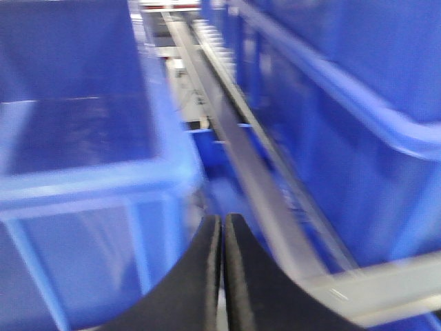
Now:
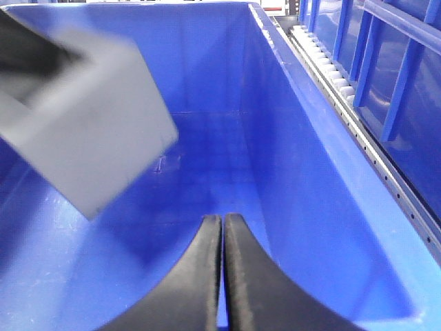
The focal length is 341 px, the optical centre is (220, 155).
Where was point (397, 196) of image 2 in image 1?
[264, 145]
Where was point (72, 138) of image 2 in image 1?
out of view
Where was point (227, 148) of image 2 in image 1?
[127, 123]
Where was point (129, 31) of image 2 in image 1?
[24, 25]
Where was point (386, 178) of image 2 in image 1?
[256, 133]
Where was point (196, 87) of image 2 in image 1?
[96, 73]
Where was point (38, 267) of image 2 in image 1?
out of view
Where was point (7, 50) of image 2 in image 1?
out of view
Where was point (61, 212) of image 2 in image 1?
out of view
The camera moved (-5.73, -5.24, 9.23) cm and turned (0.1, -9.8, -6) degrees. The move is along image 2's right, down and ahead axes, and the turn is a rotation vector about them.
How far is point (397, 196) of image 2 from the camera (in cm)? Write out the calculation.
Match in image 1: (264, 145)
Lens distortion: small
With the camera's turn undone = (264, 145) rotated by (-0.1, 9.8, 6) degrees = (326, 153)
Shift in x = 326 - 397 = -71 px
Pixels from centre = 326 - 220 = 106 px
Depth = (focal length * move right - pixels from centre * move ahead) / shift = (341 * (-5.73) - 106 * 9.23) / (-71) = (-1953.93 - 978.38) / (-71) = -2932.31 / (-71) = 41.3 cm
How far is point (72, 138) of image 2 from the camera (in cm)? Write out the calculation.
Match in image 1: out of view, so can't triangulate
Depth: about 20.1 cm
